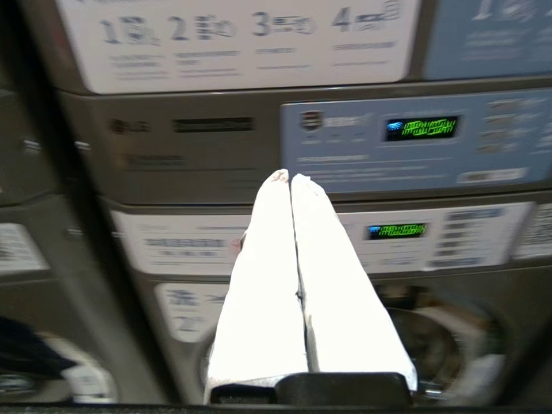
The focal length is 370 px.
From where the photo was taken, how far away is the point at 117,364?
0.685 m

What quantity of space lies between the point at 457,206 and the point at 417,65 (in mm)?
180

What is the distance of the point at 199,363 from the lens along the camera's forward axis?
26.26 inches

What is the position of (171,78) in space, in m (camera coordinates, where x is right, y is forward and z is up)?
(-0.093, 0.332, 0.114)

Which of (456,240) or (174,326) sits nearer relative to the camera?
(456,240)

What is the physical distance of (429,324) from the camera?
606 millimetres

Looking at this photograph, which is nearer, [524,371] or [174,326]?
[174,326]

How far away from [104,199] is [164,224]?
81mm

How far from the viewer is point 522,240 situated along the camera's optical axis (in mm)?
485

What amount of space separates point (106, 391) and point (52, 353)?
0.490ft

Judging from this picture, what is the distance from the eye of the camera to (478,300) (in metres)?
0.561

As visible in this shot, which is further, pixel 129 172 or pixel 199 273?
pixel 199 273

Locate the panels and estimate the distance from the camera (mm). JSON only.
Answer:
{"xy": [485, 238], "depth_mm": 471}

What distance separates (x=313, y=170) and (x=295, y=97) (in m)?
0.082

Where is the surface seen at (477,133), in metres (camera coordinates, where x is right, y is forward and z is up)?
(0.194, 0.375, 0.071)

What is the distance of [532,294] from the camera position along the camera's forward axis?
22.19 inches

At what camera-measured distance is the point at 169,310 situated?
558 mm

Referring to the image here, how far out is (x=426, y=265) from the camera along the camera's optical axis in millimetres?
496
